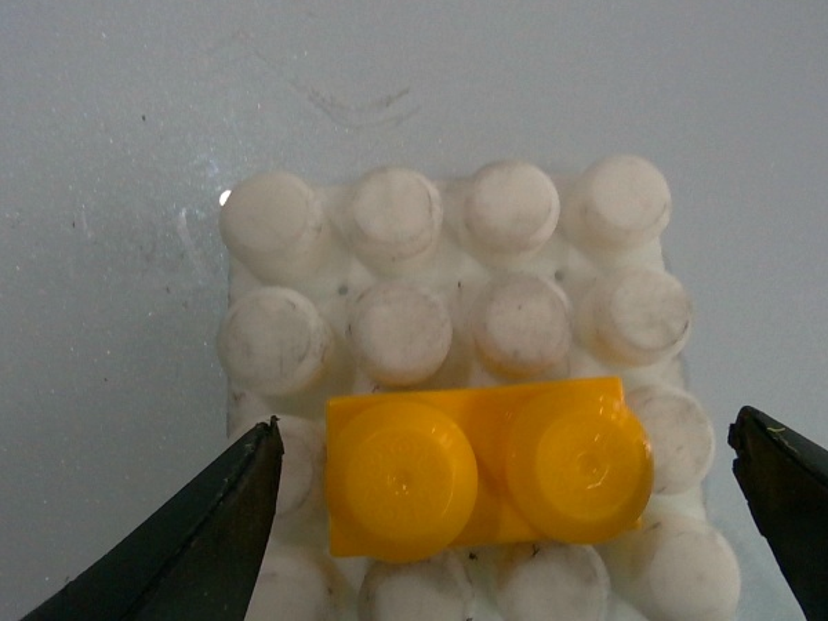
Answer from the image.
wrist-cam end effector alignment to the yellow block at (486, 465): 0.1 centimetres to the left and 0.8 centimetres down.
